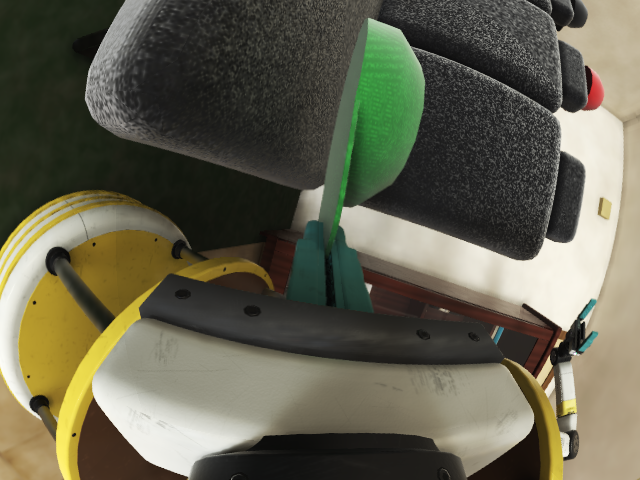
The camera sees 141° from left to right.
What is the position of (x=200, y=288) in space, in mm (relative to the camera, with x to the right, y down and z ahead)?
(-35, 14, 70)

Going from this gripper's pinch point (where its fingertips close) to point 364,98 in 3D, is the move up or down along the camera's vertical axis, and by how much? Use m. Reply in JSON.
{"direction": "up", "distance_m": 0.077}

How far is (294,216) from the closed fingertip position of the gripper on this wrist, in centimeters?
161.7

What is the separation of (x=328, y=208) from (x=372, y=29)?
4.89 inches

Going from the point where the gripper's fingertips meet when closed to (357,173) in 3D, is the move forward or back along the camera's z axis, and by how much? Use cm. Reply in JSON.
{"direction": "back", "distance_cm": 2.7}

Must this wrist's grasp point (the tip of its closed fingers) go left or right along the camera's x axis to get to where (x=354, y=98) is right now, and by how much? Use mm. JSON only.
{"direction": "right", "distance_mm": 18}

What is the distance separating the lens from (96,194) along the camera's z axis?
38.4cm

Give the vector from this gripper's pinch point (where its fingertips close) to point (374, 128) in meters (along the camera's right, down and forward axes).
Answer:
(0.029, -0.062, -0.049)

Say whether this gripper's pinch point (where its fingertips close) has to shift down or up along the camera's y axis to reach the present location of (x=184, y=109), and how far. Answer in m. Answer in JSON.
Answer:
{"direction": "up", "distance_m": 0.100}

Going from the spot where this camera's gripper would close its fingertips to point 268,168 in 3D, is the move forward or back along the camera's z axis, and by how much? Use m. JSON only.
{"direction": "forward", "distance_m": 0.171}

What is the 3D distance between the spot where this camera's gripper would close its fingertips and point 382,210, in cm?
42.2

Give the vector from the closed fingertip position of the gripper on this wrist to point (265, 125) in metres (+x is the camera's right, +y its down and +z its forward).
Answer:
(-0.063, -0.127, 0.082)

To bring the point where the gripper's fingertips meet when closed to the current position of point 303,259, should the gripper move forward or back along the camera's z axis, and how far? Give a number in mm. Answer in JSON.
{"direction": "back", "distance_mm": 63}

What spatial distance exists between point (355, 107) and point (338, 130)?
86mm

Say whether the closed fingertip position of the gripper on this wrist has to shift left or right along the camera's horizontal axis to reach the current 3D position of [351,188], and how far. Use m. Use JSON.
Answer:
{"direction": "right", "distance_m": 0.020}

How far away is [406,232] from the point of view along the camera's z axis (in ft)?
5.222

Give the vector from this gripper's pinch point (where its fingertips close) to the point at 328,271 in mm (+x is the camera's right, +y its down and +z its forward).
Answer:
(3, 17, -56)

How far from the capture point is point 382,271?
1250mm

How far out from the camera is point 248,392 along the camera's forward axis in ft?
0.141
